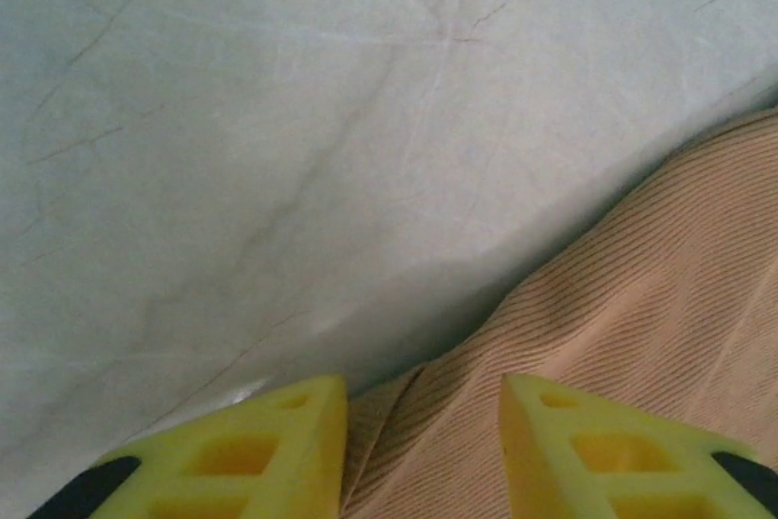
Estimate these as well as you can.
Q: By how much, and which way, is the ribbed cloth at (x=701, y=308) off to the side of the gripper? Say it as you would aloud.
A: three inches right
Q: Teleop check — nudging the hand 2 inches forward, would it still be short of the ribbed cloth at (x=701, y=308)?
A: no
